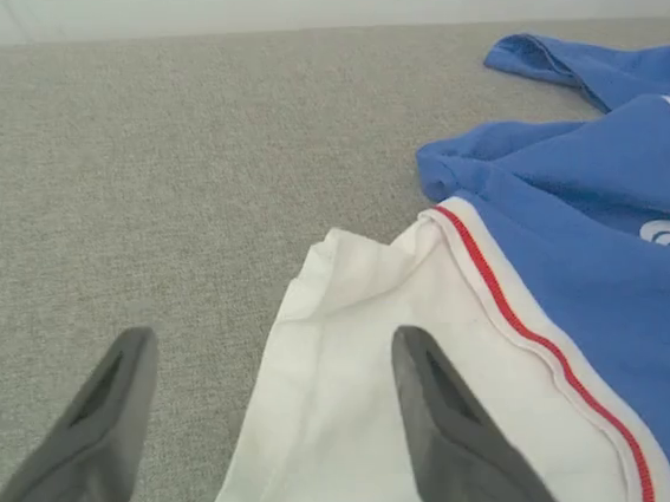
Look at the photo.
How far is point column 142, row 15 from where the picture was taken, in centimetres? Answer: 47.0 centimetres
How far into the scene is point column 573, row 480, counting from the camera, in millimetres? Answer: 174 millimetres
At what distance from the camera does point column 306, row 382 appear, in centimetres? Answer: 18.9 centimetres
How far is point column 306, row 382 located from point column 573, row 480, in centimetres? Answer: 8.7 centimetres
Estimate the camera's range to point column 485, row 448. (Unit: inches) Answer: 3.1 inches
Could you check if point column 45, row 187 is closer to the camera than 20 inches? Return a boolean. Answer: true
